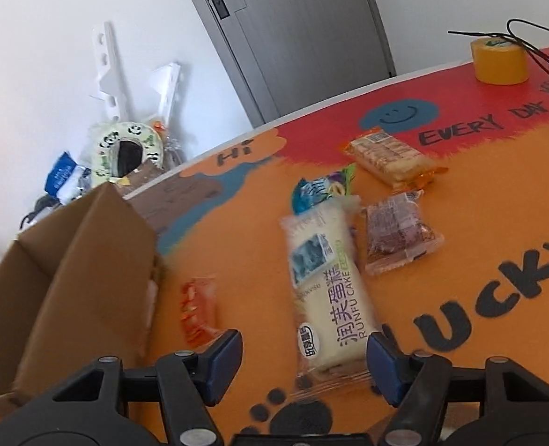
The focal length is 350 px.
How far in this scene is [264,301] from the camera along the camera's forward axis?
0.804 feet

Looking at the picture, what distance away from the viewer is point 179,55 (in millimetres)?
1654

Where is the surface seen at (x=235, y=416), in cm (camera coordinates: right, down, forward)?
(-2.5, 11.2, 18.3)

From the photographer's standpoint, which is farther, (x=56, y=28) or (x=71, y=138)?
(x=71, y=138)

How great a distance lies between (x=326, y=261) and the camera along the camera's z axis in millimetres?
202

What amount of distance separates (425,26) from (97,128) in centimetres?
153.8

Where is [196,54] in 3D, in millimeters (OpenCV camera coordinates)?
(-418, -890, 1668)

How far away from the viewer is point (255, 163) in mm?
424

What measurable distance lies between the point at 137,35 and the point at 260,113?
82.5 centimetres

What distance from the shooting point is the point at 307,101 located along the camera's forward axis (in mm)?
1893

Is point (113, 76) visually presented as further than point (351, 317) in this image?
Yes

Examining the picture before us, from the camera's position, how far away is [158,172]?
1690 mm

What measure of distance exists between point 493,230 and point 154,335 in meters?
0.270

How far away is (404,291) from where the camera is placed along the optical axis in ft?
0.667

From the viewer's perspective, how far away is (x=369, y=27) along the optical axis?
1.664 m

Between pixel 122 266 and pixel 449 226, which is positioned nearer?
pixel 449 226

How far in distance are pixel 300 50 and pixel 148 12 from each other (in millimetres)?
841

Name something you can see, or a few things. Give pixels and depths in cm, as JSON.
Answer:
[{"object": "dark cake packet", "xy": [400, 231], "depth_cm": 21.2}, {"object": "biscuit packet", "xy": [390, 156], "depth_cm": 27.4}, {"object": "blue packet", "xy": [315, 191], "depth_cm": 27.7}, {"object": "long white Runfu cake packet", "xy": [330, 292], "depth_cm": 18.6}, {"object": "yellow tape roll", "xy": [498, 60], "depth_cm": 34.3}, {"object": "colourful mat", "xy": [503, 273], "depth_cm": 18.1}]
